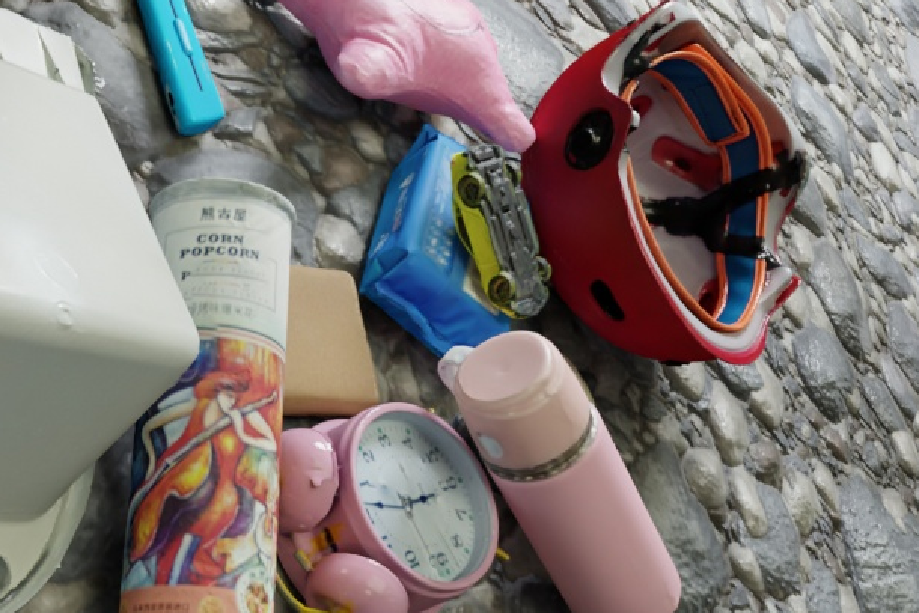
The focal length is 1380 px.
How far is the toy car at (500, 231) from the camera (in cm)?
80.4
